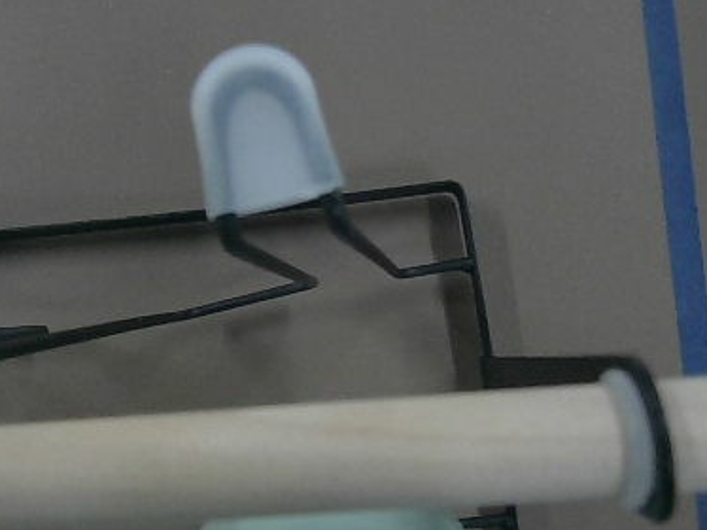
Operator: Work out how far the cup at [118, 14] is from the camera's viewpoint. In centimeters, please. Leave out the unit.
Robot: cup not visible
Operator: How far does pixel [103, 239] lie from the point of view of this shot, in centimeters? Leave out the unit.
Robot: 29.6
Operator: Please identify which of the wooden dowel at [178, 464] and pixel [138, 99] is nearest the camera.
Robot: wooden dowel at [178, 464]
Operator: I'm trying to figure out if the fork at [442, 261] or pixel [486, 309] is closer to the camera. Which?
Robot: fork not found
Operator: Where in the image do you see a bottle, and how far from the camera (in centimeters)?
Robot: not in view
